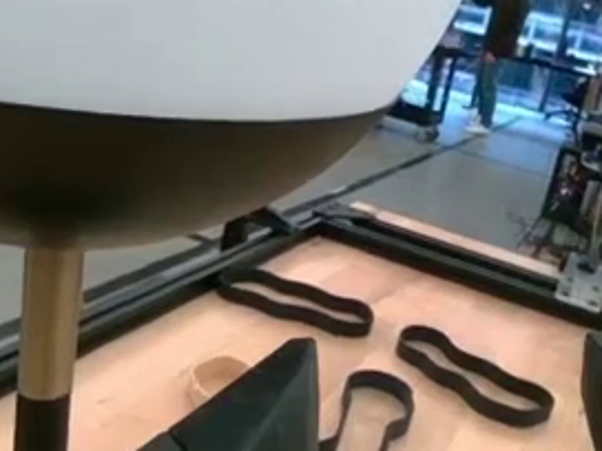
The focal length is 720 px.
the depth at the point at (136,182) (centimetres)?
approx. 13.4 centimetres
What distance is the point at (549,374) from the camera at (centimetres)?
approx. 60.6 centimetres
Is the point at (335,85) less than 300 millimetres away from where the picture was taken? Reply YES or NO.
YES
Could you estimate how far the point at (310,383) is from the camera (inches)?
approx. 3.8 inches
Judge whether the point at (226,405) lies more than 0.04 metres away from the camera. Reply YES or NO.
YES
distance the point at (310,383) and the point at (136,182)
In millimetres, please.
approx. 57 millimetres
